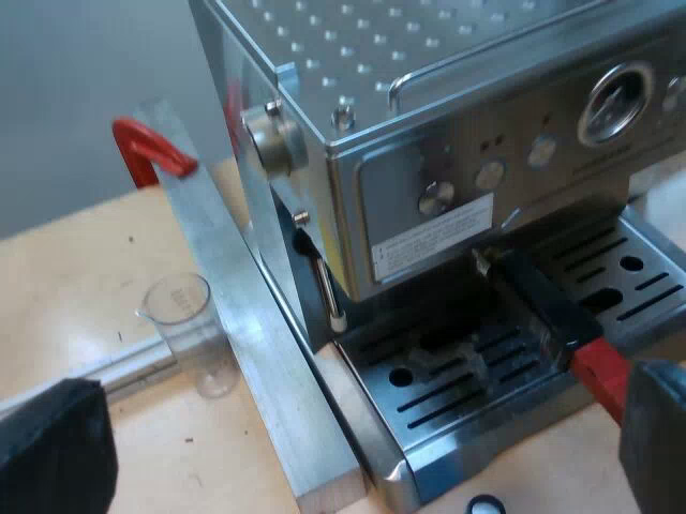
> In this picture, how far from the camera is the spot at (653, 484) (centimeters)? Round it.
Around 11 centimeters.
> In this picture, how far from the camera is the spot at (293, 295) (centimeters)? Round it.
Around 52 centimeters.
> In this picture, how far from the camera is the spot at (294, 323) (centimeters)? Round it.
Around 55 centimeters.
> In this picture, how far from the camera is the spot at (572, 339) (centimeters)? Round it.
Around 34 centimeters.
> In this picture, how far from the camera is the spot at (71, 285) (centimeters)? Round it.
Around 68 centimeters.
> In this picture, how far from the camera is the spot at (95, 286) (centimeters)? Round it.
Around 68 centimeters.
